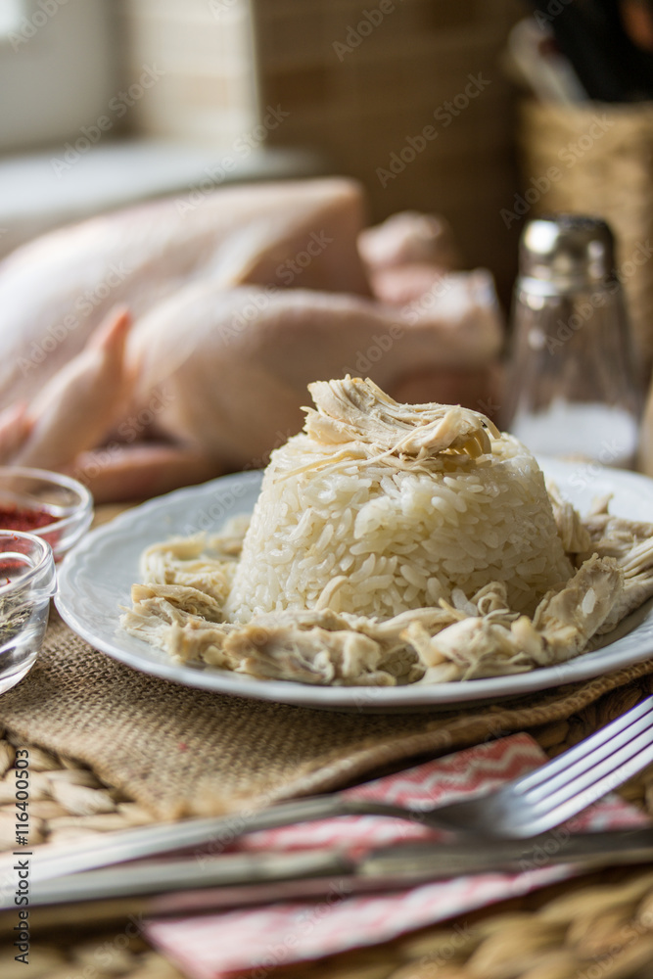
Prompt: Need depth of the surface at column 158, row 718 from the camera. (in cm) Return JSON.
Response: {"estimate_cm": 43.3}

Prompt: Tell me: the salt shaker metal lid at column 566, row 253 or the surface at column 303, row 751, which is nearer the camera? Return JSON.
Response: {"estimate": "surface at column 303, row 751"}

Prompt: How far away does the glass salt shaker at column 572, row 348 sit from the point where this was shot? (in cm) Return JSON.
Response: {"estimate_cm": 61.8}

Prompt: From the camera's viewpoint, is the surface at column 476, row 573 closer in than the surface at column 618, row 373? Return JSON.
Response: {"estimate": true}

Prompt: how far the salt shaker metal lid at column 566, row 253 from the glass salt shaker at column 572, row 348
(in cm) Return JSON.
Response: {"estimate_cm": 4.2}

